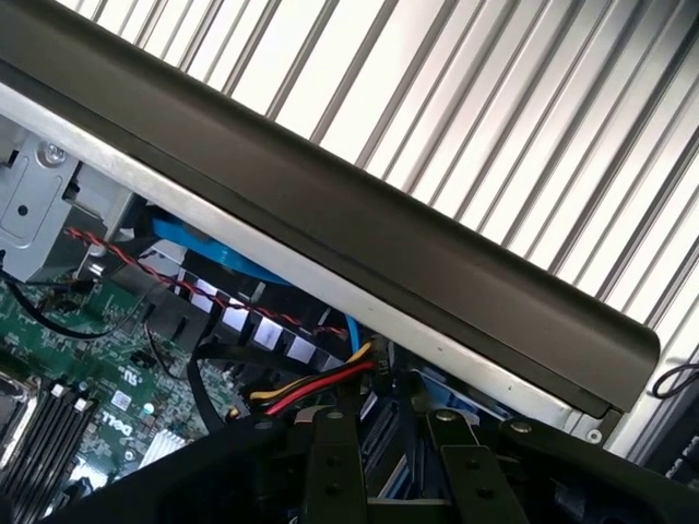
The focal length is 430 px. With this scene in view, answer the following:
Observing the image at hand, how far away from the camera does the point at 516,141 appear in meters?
0.316

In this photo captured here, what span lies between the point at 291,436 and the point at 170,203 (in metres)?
0.103

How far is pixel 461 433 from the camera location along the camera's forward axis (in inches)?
3.84

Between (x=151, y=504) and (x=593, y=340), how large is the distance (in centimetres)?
14.2

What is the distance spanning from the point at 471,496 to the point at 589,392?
10.0 centimetres

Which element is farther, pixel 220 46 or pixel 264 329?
pixel 220 46

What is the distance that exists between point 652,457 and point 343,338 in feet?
0.849

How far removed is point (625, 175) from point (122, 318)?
1.276ft

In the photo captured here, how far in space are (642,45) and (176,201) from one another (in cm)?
33.7

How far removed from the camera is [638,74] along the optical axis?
1.002 feet

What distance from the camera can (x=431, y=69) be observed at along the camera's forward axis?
319 millimetres

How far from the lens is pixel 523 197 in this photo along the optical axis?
0.317 meters

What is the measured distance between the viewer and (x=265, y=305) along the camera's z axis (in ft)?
0.748

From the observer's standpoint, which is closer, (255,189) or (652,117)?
(255,189)

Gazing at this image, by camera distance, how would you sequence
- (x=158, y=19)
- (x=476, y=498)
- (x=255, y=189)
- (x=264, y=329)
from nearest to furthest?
1. (x=476, y=498)
2. (x=255, y=189)
3. (x=264, y=329)
4. (x=158, y=19)

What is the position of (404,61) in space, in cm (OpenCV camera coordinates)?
(4.2, -15.4, 32.0)

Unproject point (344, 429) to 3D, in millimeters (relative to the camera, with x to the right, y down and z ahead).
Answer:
(-1, 37, 96)

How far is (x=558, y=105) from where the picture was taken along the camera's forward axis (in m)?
0.311

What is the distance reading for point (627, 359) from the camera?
148 millimetres

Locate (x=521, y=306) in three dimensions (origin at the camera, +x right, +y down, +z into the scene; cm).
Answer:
(6.0, 1.4, 15.0)

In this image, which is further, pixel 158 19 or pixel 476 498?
pixel 158 19

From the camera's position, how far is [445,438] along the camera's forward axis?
0.313 feet

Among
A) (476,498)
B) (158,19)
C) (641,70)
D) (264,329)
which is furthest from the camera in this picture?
(158,19)
